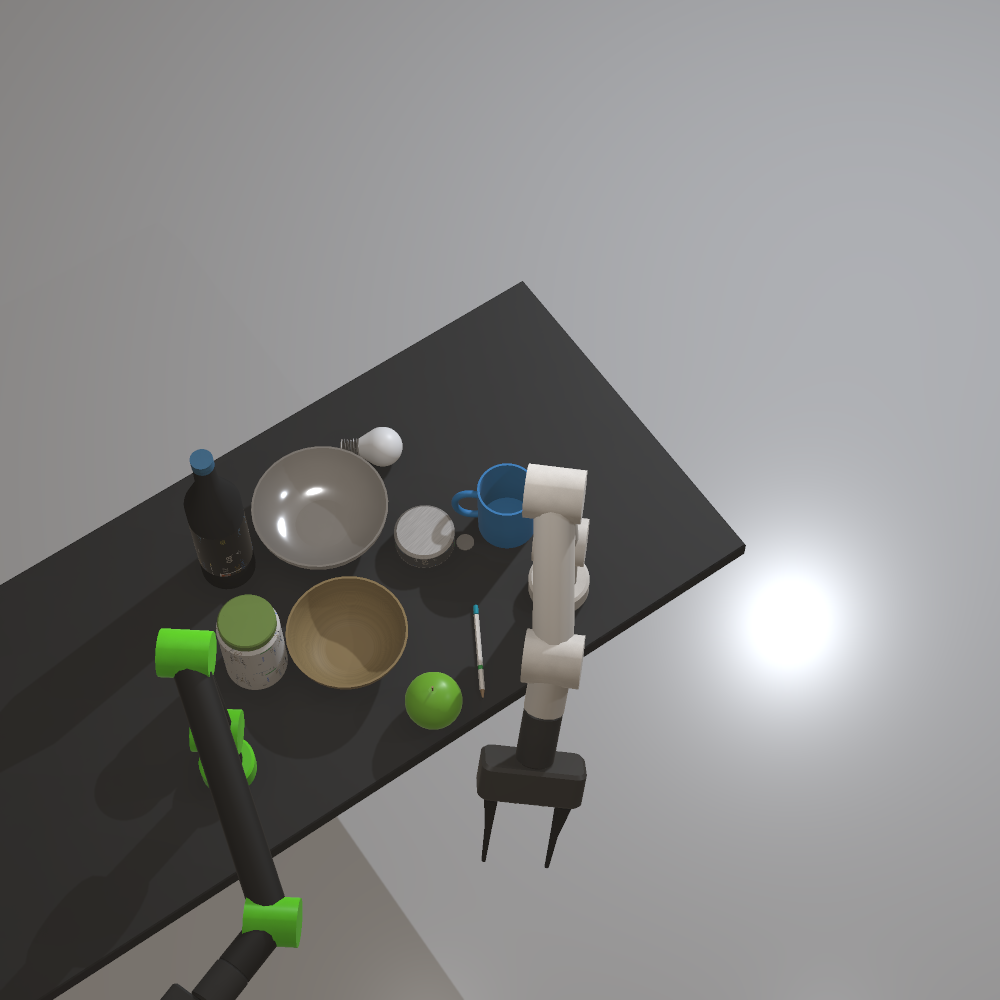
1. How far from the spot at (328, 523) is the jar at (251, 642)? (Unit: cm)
29 cm
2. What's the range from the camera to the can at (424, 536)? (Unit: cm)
300 cm
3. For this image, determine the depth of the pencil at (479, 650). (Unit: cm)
295 cm
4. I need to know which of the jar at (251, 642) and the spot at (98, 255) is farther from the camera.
The spot at (98, 255)
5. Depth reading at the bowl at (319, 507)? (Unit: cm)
306 cm
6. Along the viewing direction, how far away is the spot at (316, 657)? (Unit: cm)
294 cm
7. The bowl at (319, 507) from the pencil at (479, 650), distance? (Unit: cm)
32 cm
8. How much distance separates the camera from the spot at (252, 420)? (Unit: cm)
396 cm
